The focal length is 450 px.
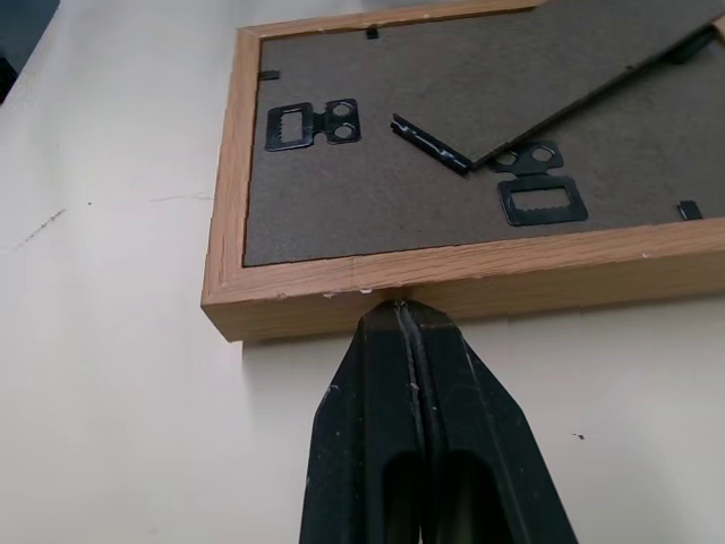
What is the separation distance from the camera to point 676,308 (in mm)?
118

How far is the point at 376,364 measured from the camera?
6.9cm

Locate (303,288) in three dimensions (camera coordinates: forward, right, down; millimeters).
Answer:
(100, -12, 4)

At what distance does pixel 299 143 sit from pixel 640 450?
0.387ft

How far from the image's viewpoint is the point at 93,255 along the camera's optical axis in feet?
0.472

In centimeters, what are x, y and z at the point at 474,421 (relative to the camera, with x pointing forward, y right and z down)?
(6.1, 1.6, 2.0)

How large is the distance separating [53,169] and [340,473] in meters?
0.172

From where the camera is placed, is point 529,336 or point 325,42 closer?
point 529,336

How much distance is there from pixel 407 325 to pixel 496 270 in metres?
0.032

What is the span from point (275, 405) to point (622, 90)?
0.139m

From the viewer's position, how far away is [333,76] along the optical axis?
14.9 centimetres

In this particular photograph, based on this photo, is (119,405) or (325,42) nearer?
(119,405)

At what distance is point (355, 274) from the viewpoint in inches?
3.96

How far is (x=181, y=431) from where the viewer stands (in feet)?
0.368

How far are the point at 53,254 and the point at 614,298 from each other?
0.554 feet

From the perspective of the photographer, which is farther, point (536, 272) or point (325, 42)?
point (325, 42)

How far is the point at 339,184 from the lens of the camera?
0.392ft

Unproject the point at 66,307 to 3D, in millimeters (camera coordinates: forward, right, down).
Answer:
(134, -88, 11)

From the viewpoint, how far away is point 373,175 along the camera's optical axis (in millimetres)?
121

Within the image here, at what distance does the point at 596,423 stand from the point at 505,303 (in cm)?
3.5

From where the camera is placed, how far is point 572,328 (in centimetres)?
11.8
